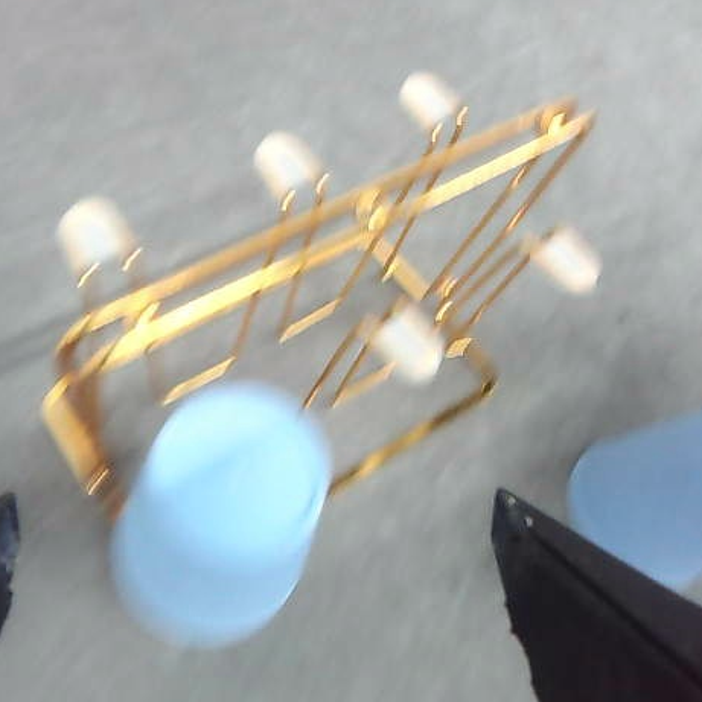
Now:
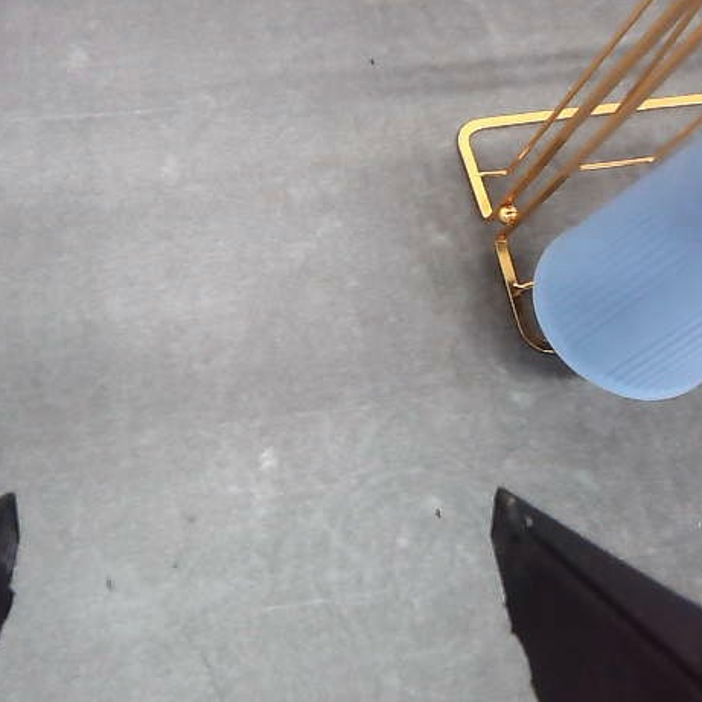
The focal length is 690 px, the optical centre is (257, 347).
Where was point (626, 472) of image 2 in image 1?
[298, 674]
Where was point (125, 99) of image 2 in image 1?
out of view
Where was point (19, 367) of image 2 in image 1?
out of view
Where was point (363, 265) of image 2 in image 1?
out of view
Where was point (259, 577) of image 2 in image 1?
out of view
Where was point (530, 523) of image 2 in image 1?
on the gripper
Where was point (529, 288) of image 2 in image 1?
hidden
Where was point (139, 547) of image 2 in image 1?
out of view
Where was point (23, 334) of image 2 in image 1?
out of view
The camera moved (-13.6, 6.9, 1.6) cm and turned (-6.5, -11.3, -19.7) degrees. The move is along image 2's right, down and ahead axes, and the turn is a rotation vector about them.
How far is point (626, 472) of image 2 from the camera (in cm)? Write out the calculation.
In image 1: (298, 674)
Lens distortion: small
Corrected for the turn = (298, 674) rotated by (6.5, 11.3, 19.7) degrees = (332, 606)
Disparity in x = 332 − 626 = -294 px
Pixels from centre = 332 − 257 = 75 px
Depth = (focal length × move right − pixels from centre × move ahead) ÷ disparity = (690 × (-13.6) − 75 × 1.6) ÷ (-294) = (-9384 − 120) ÷ (-294) = -9504 ÷ (-294) = 32.3 cm
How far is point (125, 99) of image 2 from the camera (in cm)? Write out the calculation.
In image 1: out of view, so can't triangulate
Depth ≈ 37.0 cm
